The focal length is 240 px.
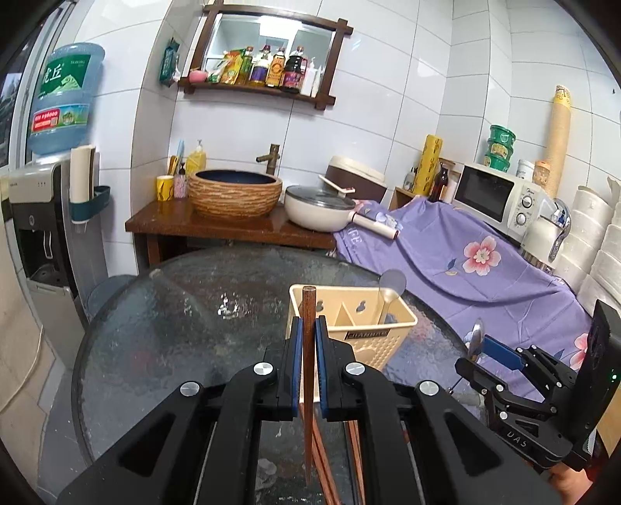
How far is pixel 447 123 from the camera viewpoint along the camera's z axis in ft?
3.519

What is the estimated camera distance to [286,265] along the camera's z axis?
630 millimetres

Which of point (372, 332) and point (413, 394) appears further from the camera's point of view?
point (372, 332)

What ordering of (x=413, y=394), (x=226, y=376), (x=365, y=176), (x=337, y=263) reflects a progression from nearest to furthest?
1. (x=413, y=394)
2. (x=226, y=376)
3. (x=337, y=263)
4. (x=365, y=176)

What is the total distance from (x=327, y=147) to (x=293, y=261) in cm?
76.7

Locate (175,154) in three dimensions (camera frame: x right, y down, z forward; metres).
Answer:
(-0.665, -0.527, 0.957)

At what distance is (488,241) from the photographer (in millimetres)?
709

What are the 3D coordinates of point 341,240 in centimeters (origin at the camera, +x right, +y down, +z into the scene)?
(11.9, -7.8, 88.9)

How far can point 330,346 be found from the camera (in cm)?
9.1

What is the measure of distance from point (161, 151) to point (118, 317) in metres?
0.873

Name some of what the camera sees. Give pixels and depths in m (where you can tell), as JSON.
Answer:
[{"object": "beige utensil holder", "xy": [372, 330], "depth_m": 0.233}, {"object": "metal spoon", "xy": [392, 283], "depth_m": 0.289}, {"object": "round glass table", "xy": [174, 310]}, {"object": "brown wooden chopstick", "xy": [308, 388]}, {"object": "lidded pan", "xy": [318, 209], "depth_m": 0.816}, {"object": "basin", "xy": [235, 192], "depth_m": 0.736}]

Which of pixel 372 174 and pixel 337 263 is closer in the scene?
pixel 337 263

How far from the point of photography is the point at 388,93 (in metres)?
1.026

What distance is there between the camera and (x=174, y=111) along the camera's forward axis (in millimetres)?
855

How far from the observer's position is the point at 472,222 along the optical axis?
82.1 cm

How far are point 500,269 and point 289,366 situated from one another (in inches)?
34.01

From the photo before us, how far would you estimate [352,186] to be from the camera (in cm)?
100.3

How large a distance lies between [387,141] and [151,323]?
1.345 metres
